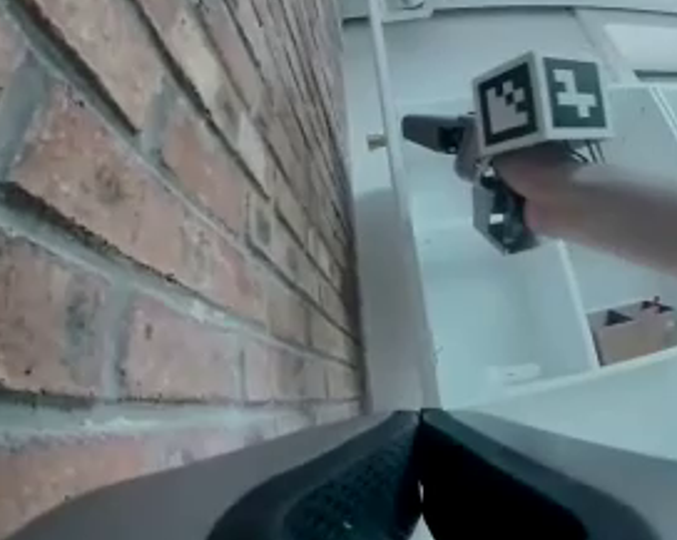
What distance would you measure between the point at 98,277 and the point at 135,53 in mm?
110

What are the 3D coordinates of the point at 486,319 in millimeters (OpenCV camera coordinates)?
(332, 118, 806)

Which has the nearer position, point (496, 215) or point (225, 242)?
point (225, 242)

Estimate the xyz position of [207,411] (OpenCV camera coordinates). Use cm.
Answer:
(-7.4, 7.9, 20.8)

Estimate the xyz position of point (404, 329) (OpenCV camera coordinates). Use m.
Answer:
(0.164, 0.154, 0.943)

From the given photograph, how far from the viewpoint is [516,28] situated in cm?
121.9

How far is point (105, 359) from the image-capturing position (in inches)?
5.57

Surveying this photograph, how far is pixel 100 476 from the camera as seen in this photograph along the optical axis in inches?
4.94

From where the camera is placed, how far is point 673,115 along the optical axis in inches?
24.61

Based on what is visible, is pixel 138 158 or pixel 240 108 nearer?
pixel 138 158

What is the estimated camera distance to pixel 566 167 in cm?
22.9

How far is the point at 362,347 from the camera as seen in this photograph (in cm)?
87.5

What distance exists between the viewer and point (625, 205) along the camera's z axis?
0.640ft

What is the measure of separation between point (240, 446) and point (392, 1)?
1.390m

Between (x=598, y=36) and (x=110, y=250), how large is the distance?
177.5 cm

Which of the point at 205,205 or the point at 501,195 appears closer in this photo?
the point at 205,205

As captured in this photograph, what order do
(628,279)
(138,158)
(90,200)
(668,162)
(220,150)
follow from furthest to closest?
(628,279), (668,162), (220,150), (138,158), (90,200)

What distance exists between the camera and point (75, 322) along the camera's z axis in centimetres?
12.9

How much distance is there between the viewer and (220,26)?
25.7cm

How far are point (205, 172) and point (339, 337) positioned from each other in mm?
423

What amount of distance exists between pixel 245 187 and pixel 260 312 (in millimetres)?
99

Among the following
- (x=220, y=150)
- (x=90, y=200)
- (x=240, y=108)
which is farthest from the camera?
(x=240, y=108)

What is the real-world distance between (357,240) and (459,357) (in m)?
0.423
